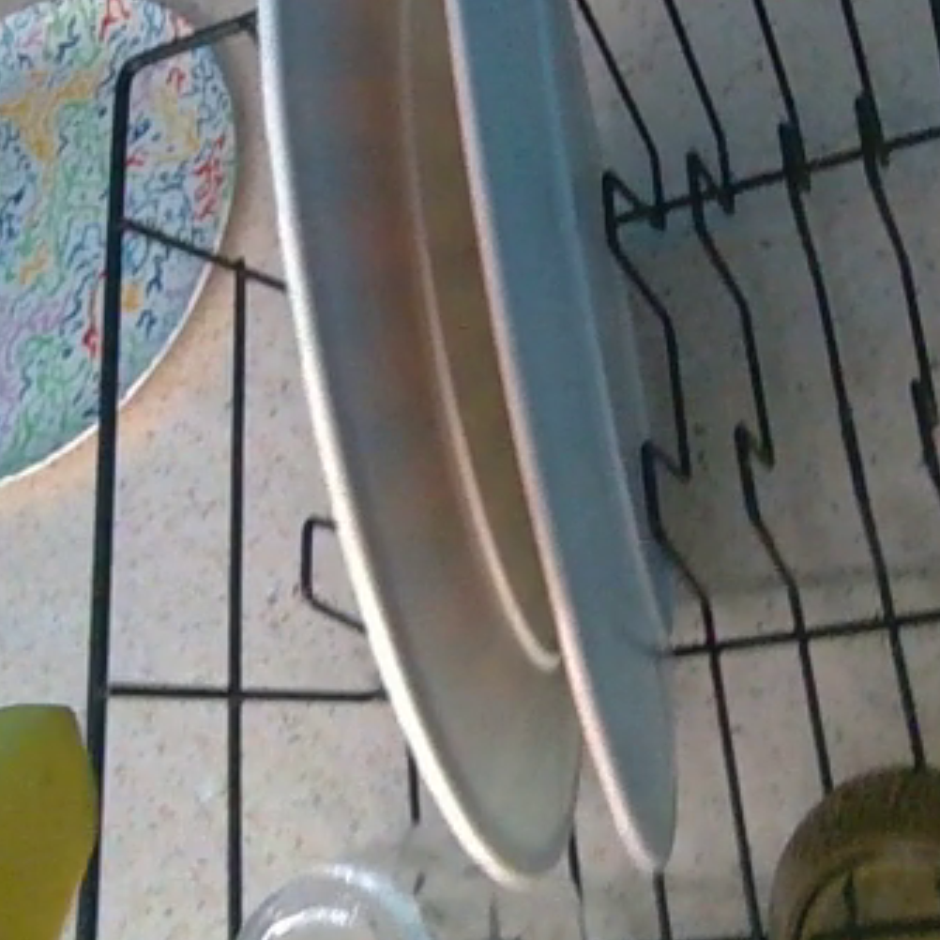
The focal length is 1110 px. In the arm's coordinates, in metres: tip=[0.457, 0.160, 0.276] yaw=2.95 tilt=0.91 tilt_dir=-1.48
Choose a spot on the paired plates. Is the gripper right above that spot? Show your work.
Paired plates: at (454, 313)
Going straight down, the gripper lands at: (824, 793)
Error right in the image ≈ -0.040 m
Error up in the image ≈ 0.076 m
Image right, in the arm's axes = (cos(yaw), sin(yaw)) = (cos(2.95), sin(2.95)) = (-0.982, 0.190)
Image up, in the arm's axes = (-sin(yaw), cos(yaw)) = (-0.190, -0.982)
Move = error right × image right + error up × image up = -0.040 × (-0.982, 0.190) + 0.076 × (-0.190, -0.982) = (0.025, -0.082) m
Goal = tip + move = (0.457, 0.160) + (0.025, -0.082) = (0.482, 0.078) m
Distance to move = √(0.025² + (-0.082)²) = 0.086 m
Lined up (within 0.02 m)? 0.086 ≥ 0.02, so no
